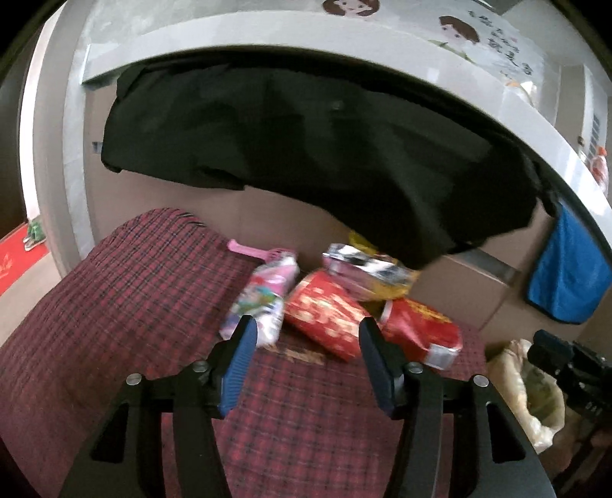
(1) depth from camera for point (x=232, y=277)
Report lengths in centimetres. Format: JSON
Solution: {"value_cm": 28.2}
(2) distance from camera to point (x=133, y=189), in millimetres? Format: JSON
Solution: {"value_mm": 342}
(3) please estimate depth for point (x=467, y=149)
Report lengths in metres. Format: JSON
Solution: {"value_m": 0.180}
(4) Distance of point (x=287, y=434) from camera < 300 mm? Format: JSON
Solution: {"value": true}
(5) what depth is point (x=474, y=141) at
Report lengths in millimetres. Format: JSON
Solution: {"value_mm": 177}
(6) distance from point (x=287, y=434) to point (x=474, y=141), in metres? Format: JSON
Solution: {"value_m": 0.326}
